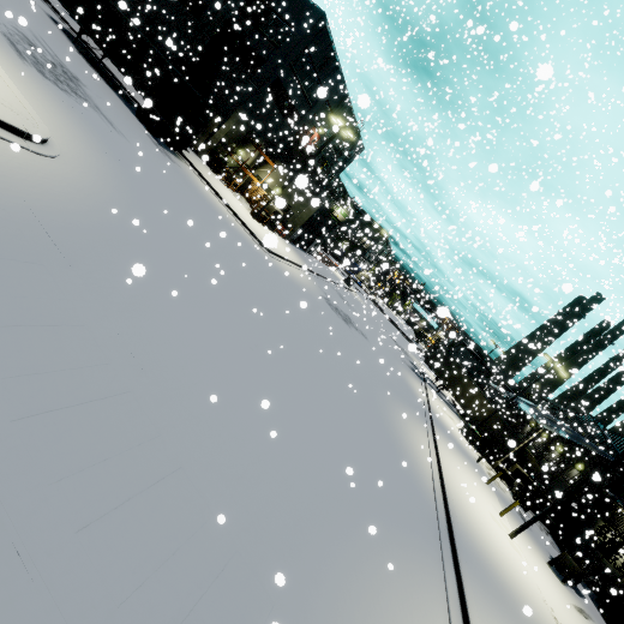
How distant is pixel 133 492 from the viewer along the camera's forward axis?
15.8 ft

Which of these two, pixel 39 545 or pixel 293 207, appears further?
pixel 293 207

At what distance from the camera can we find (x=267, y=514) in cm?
655

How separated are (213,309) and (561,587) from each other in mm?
22921

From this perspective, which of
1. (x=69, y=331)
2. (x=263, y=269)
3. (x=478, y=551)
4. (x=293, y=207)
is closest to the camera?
(x=69, y=331)

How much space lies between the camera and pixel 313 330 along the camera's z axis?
19.4 metres

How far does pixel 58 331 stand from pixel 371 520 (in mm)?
7938

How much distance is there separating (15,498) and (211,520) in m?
2.58

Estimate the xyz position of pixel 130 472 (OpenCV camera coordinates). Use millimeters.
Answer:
(-2362, 2063, 4977)

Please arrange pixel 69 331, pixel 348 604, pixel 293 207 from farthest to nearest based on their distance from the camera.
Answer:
pixel 293 207 > pixel 348 604 > pixel 69 331

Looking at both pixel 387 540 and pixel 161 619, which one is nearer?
pixel 161 619

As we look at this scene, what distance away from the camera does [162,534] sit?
4709mm

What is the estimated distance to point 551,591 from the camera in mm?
18226

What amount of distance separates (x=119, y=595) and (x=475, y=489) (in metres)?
21.1

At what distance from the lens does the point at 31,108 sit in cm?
1041

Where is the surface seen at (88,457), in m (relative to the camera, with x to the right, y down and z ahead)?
(-2.72, 1.75, 4.63)

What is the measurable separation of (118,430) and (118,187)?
966 cm

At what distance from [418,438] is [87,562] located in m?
18.5

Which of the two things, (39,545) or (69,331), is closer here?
(39,545)

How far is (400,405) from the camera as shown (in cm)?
2305

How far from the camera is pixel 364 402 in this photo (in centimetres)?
1691

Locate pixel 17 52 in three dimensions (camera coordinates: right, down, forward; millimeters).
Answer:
(-11488, -10142, 14231)

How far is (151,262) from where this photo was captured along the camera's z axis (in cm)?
1010
